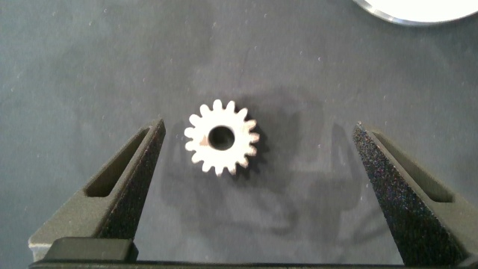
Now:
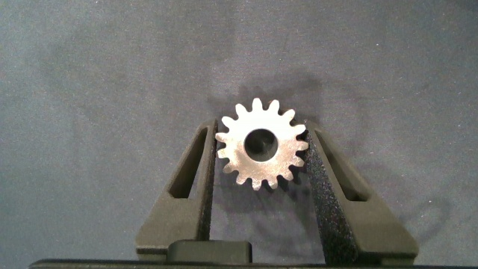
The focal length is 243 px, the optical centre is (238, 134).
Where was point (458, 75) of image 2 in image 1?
[382, 83]
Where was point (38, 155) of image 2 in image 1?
[35, 153]
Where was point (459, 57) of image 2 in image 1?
[382, 69]
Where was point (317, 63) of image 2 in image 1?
[272, 73]
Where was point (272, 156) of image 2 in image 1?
[231, 147]
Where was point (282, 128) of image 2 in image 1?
[238, 124]
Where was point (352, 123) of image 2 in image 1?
[302, 122]
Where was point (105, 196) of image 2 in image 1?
hidden
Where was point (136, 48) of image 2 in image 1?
[123, 61]
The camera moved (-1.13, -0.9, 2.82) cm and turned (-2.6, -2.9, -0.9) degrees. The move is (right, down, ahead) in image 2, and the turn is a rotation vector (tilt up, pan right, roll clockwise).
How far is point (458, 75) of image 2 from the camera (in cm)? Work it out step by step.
Match in image 1: (382, 83)
Lens distortion: small
Corrected for the turn = (382, 83) rotated by (2.6, 2.9, 0.9) degrees = (402, 72)
Parallax in x = 402 − 458 = -56 px
Pixels from centre = 402 − 238 = 164 px
Depth = (focal length × move right − pixels from centre × move ahead) / parallax = (243 × (-1.13) − 164 × 2.82) / (-56) = (-274.59 − 462.48) / (-56) = -737.07 / (-56) = 13.2 cm
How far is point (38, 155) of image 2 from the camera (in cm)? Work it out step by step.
Match in image 1: (35, 153)
Lens distortion: small
Corrected for the turn = (35, 153) rotated by (2.6, 2.9, 0.9) degrees = (55, 138)
Parallax in x = 55 − 38 = 17 px
Pixels from centre = 55 − 238 = -183 px
Depth = (focal length × move right − pixels from centre × move ahead) / parallax = (243 × (-1.13) − (-183) × 2.82) / 17 = (-274.59 − (-516.06)) / 17 = 241.47 / 17 = 14.2 cm
